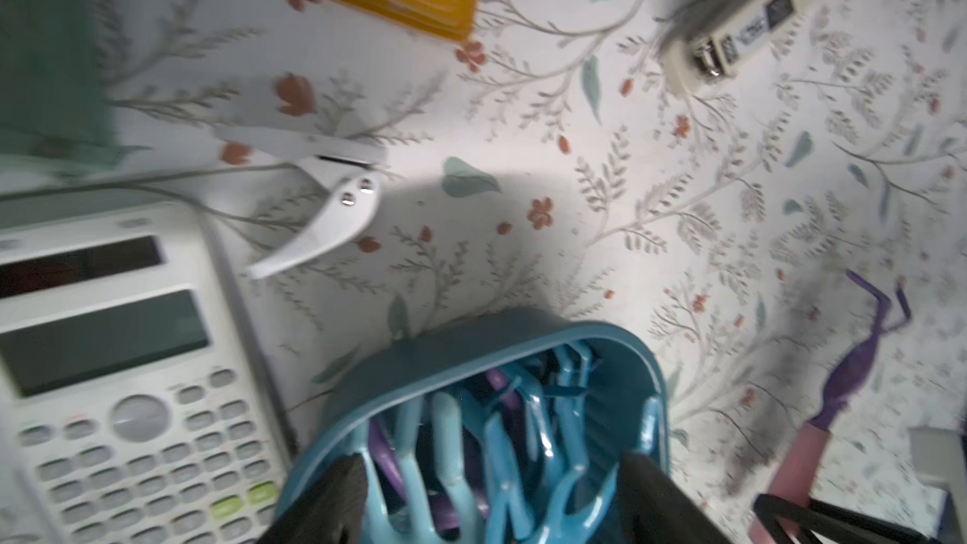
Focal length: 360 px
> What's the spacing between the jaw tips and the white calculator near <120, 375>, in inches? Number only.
5.5
